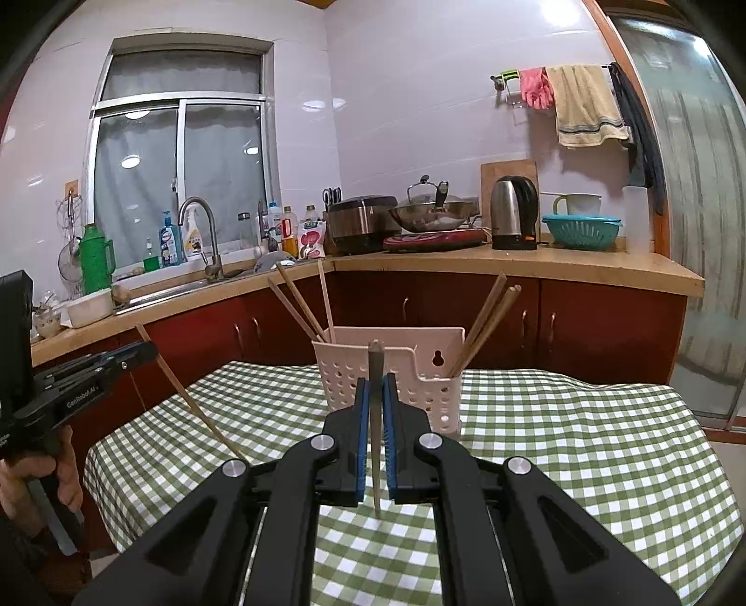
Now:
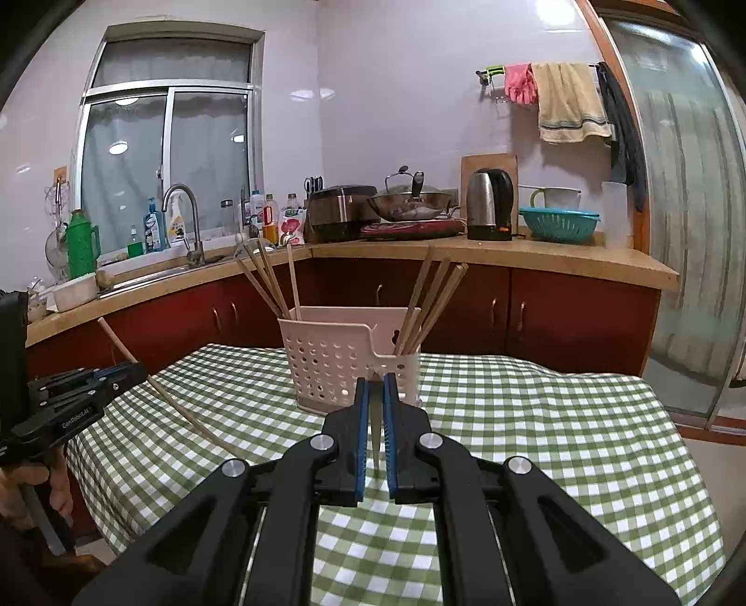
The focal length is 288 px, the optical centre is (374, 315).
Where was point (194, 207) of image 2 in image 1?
[211, 220]
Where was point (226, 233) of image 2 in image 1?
[244, 246]
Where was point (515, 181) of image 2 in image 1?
[537, 188]
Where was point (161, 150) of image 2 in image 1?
[175, 163]
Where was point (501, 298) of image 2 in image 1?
[531, 309]
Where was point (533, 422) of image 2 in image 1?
[573, 438]
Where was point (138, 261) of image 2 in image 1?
[155, 276]
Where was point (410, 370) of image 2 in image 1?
[454, 393]
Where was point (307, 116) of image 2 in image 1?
[321, 126]
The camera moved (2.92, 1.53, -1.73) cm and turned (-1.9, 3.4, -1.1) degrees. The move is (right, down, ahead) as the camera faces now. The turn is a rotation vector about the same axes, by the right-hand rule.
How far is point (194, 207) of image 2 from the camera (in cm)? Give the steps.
In image 1: (211, 220)
Lens distortion: too large to triangulate
Depth by eye ≈ 102.4 cm
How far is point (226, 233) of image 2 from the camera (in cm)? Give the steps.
In image 1: (244, 246)
Lens distortion: too large to triangulate
Depth by eye ≈ 135.3 cm
